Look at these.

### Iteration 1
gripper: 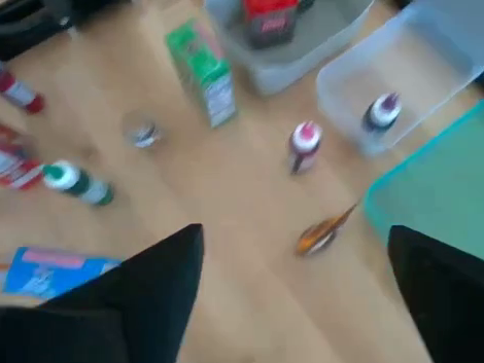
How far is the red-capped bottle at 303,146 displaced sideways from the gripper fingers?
right: 1.0 in
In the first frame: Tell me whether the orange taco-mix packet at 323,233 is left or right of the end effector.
right

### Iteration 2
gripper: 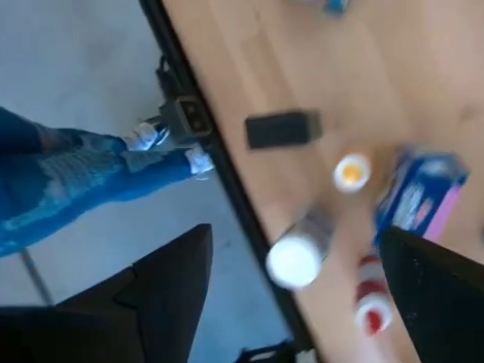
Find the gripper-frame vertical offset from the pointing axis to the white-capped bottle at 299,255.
down: 4.0 in
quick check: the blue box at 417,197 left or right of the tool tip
right

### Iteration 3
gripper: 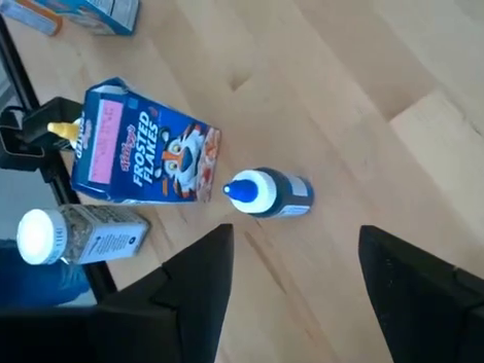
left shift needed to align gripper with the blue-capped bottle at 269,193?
yes
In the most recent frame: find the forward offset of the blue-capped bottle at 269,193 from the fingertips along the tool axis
3.7 in
